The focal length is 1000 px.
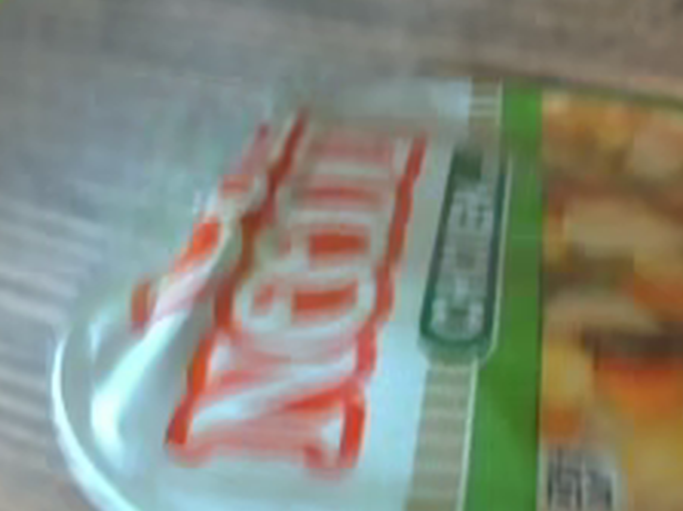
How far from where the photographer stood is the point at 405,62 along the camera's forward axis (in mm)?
153

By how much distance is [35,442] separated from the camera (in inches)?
9.33

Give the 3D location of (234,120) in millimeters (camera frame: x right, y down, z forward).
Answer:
(-18, -23, 172)

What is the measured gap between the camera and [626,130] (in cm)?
13.2

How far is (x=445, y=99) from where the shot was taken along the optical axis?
0.146 m

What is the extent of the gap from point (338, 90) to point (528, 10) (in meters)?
0.035

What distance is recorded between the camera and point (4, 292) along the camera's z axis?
0.720 ft

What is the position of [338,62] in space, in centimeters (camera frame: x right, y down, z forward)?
(0.0, -3.1, 15.8)

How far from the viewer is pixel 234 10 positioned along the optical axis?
0.163 m

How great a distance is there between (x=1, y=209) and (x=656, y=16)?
13.8 centimetres

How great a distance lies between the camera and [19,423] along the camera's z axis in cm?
23.7

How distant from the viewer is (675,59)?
0.437 ft

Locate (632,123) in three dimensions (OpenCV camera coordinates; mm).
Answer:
(40, -18, 132)

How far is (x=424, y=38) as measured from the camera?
150 mm
